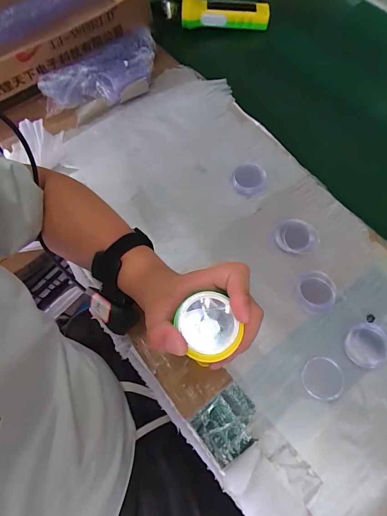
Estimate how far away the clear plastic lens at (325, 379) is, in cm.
37.0
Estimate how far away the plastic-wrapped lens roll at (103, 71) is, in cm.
55.3
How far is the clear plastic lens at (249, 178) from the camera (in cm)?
47.1
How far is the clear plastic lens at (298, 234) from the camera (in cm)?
42.9
